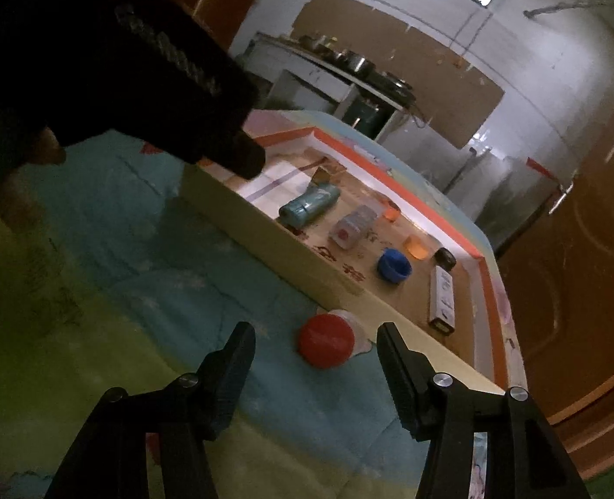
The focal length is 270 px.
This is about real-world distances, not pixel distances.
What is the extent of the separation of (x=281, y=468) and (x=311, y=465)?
0.01 m

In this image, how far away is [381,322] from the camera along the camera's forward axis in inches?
6.14

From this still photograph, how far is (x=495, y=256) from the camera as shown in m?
1.05

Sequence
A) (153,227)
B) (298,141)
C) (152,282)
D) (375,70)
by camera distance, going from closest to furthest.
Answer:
(152,282) → (153,227) → (298,141) → (375,70)

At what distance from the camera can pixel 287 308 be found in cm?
15.6

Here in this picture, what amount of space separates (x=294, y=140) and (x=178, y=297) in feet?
0.81

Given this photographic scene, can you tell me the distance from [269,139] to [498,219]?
1.63m

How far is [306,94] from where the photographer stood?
71.79 inches

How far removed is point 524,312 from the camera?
60.7 centimetres

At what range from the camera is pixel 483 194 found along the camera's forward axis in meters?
1.21

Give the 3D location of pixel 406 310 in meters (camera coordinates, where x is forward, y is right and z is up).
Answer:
(0.205, 0.081, -0.050)

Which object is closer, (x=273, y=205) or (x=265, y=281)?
(x=265, y=281)

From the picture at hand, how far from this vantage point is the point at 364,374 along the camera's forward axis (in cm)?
14.5

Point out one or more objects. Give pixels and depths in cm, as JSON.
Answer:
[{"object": "red-capped jar", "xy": [326, 346], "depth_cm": 13.1}]

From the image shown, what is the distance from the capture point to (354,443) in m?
0.11

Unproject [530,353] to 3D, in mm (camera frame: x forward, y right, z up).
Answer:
(477, 576, -266)

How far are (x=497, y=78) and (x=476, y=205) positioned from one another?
47.05 inches

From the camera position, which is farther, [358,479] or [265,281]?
[265,281]
